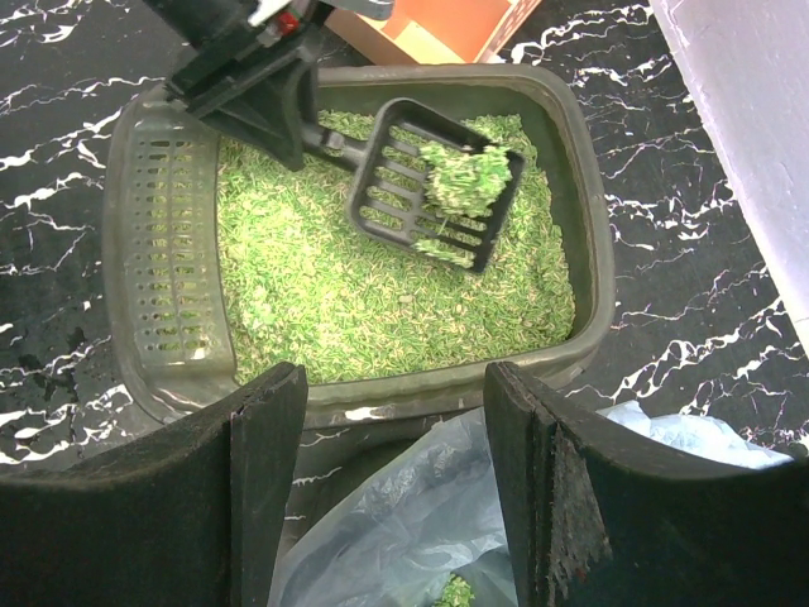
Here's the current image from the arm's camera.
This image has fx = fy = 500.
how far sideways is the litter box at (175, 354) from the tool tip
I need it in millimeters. 137 millimeters to the left.
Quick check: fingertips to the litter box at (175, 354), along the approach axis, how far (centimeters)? 9.9 centimeters.
